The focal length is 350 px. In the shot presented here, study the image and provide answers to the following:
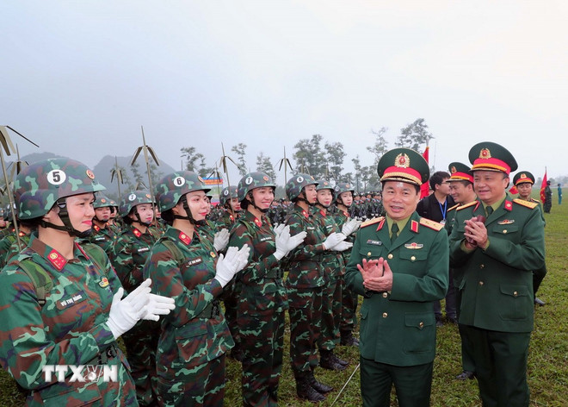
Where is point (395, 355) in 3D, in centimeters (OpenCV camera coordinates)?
(87, 118, 274)

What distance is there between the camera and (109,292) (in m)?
2.51

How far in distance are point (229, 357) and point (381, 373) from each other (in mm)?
4086

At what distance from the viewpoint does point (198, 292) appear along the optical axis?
296 cm

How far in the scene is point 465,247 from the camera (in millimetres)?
3529

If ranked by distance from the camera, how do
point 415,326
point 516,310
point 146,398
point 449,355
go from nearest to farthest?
point 415,326, point 516,310, point 146,398, point 449,355

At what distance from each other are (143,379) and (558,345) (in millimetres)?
6462

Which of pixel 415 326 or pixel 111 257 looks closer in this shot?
pixel 415 326

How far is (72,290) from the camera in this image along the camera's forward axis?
7.25 ft

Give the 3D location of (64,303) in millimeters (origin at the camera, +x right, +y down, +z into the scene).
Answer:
(-1334, 603, 2133)

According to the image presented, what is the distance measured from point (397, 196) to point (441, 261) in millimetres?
623

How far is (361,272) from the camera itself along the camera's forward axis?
9.25ft

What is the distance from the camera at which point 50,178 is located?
2.29 meters

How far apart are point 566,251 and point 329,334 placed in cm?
1196

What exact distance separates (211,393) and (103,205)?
4465 mm

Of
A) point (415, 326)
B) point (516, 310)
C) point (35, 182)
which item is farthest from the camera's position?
point (516, 310)

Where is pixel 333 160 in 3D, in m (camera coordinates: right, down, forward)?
(9.61, -8.28, 68.31)

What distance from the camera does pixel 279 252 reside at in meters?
4.45

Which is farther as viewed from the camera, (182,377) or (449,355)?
(449,355)

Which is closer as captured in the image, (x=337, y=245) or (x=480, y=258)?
(x=480, y=258)

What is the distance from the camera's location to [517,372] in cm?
323

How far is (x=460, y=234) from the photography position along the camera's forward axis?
3904mm

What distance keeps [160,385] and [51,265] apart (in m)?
1.54
